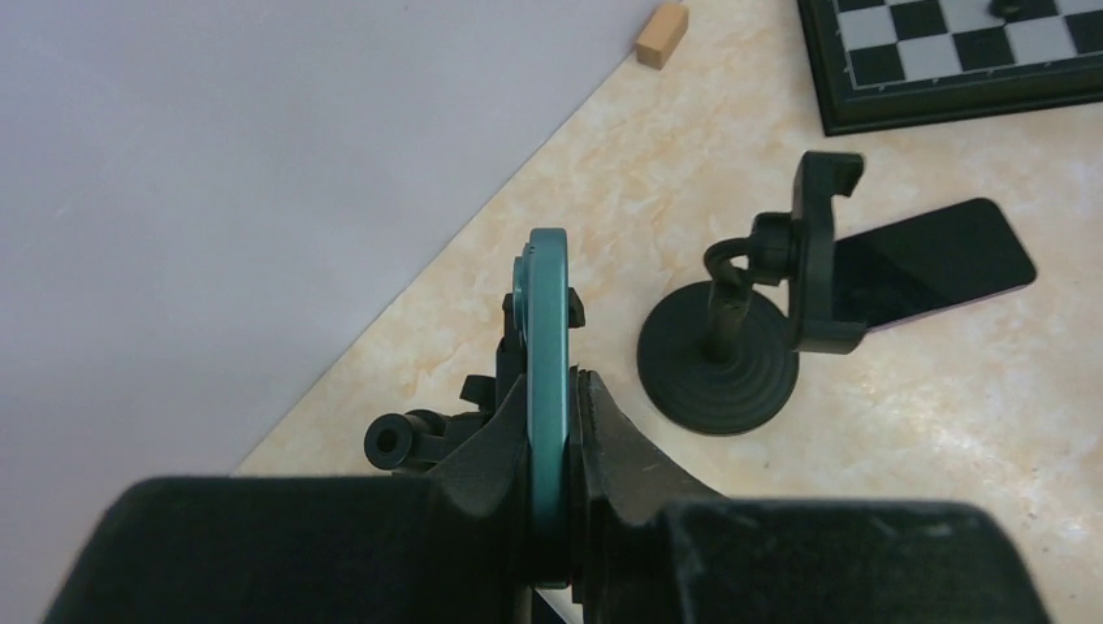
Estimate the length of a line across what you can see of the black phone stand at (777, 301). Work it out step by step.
Real size ≈ 6.0 cm
Edges: (720, 242), (827, 352)
Size in the image = √((827 − 720)² + (352 − 242)²) = 153 px
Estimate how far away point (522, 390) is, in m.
0.129
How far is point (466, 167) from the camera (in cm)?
44.4
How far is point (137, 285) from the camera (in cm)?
30.1
